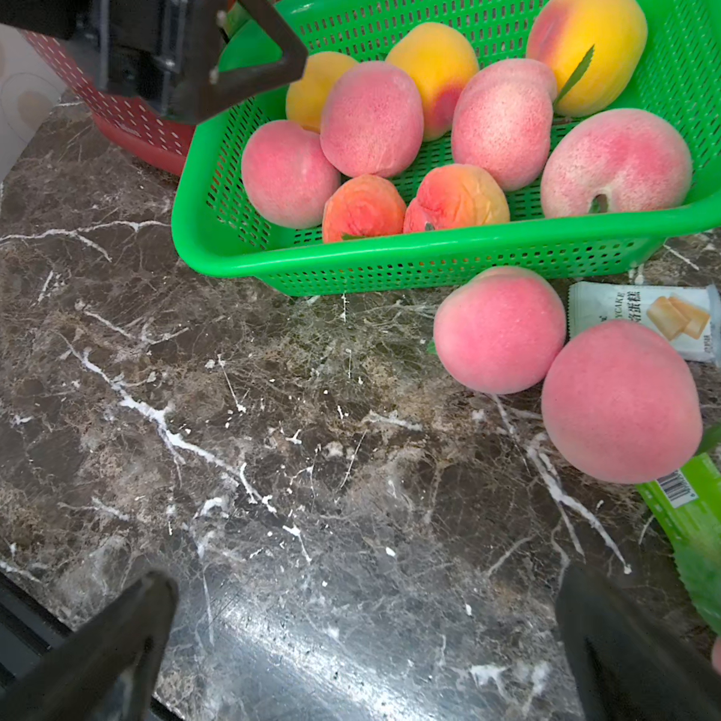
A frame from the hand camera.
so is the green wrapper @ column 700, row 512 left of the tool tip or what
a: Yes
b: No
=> b
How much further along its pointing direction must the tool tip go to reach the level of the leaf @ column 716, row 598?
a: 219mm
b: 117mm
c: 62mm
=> c
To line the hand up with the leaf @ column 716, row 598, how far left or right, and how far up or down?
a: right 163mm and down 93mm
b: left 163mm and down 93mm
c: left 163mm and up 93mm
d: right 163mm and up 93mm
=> a
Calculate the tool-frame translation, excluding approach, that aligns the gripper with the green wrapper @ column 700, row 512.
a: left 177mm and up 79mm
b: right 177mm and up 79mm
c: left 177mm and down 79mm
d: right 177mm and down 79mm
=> d
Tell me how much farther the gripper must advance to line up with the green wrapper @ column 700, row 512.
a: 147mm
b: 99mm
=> b
